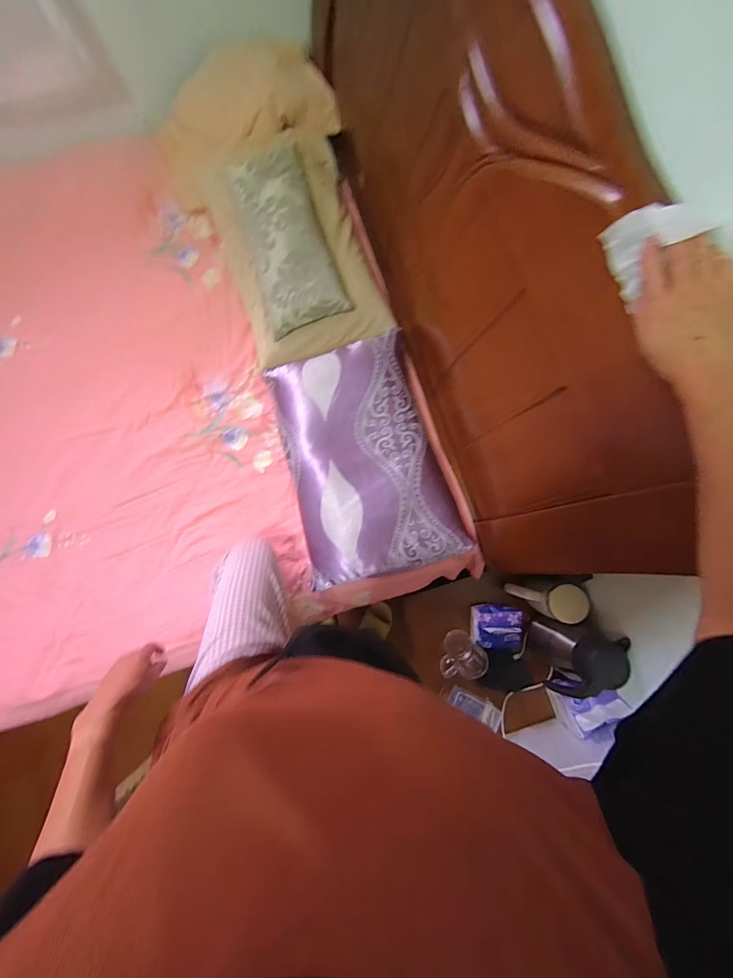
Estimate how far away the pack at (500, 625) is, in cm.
91.2
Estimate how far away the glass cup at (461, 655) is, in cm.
87.5
